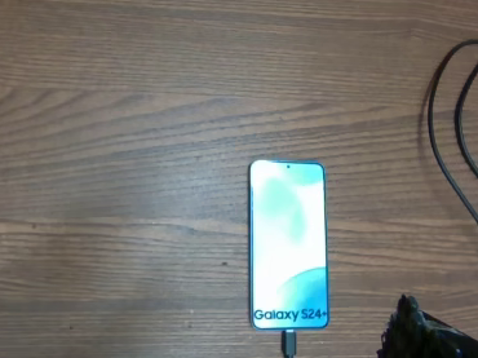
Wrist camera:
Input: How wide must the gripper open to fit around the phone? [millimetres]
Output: approx. 75 mm
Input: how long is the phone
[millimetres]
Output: approx. 159 mm
